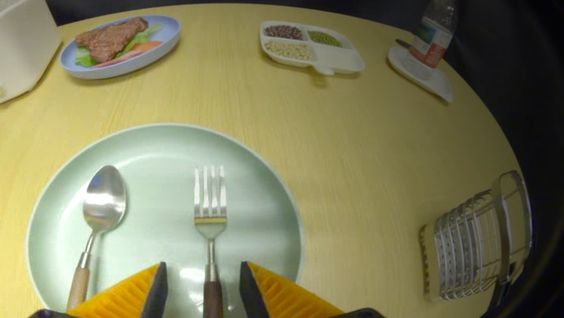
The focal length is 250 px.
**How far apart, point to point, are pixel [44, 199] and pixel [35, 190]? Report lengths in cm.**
5.1 cm.

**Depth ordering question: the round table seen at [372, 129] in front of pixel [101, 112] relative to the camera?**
No.

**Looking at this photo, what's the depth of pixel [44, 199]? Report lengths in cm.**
11.8 cm.

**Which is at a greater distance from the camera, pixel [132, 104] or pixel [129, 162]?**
Pixel [132, 104].

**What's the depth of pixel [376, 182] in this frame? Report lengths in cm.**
23.3 cm.

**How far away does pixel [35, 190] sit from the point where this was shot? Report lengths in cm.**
14.0 cm.

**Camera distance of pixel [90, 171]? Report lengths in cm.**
15.9 cm.

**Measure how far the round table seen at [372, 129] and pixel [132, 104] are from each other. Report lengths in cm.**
27.9 cm.

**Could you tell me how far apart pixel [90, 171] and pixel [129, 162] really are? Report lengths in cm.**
3.7 cm.

